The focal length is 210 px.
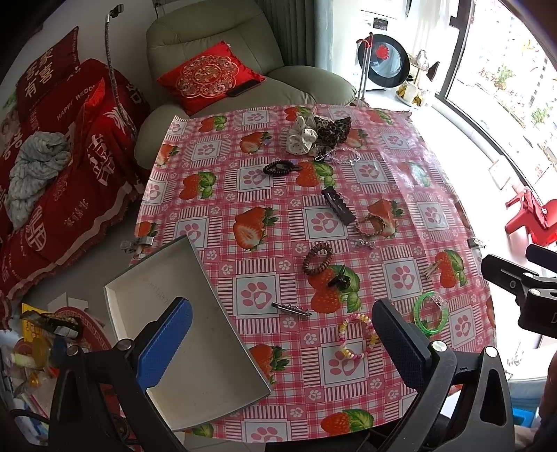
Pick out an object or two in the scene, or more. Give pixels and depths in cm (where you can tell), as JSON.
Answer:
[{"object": "empty white tray", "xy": [206, 342], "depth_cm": 29.5}, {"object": "green armchair", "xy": [255, 43]}, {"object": "strawberry tablecloth", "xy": [400, 278], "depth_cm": 32.7}, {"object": "silver hair clip", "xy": [290, 308], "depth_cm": 31.8}]

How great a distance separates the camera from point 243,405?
231 mm

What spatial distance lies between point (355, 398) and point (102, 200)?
1237 mm

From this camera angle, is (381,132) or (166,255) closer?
(166,255)

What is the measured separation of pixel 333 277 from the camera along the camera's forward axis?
34.0 cm

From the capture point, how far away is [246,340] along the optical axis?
30.2 cm

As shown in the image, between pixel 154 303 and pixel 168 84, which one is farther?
pixel 168 84

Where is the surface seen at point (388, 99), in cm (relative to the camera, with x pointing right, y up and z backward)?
(109.0, 139.8, -163.4)

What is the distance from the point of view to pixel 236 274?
35.0 centimetres

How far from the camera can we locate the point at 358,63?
4.276ft

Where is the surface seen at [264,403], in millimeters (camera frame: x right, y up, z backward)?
(-24, -254, -255)

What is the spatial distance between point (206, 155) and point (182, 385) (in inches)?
19.78

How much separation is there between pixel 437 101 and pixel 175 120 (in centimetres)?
250.0

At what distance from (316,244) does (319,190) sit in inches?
5.21

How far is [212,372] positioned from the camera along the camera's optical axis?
27.4 cm

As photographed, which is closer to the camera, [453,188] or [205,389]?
[205,389]

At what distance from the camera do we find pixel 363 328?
0.299m

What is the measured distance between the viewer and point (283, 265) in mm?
353
